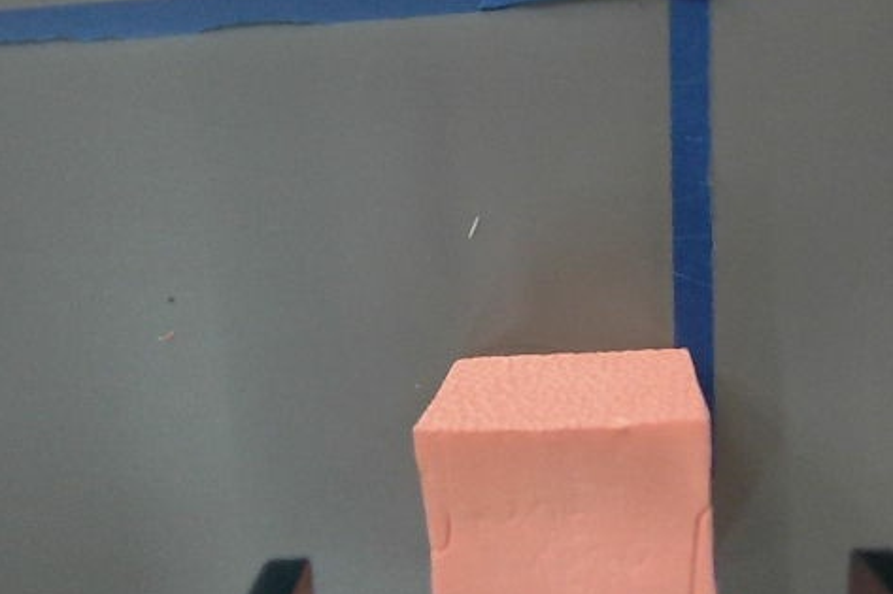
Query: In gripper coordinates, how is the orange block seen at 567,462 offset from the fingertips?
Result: Left 0.1 cm / up 1.9 cm / forward 0.7 cm.
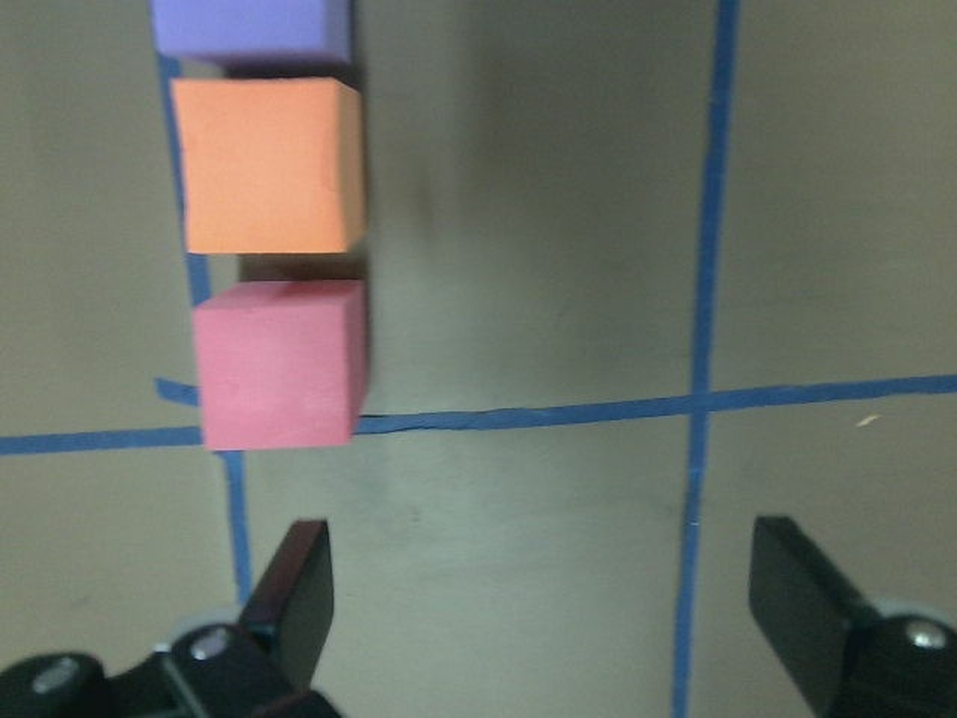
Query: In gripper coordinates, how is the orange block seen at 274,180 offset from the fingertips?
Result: Left 9.3 cm / up 8.1 cm / forward 11.4 cm.
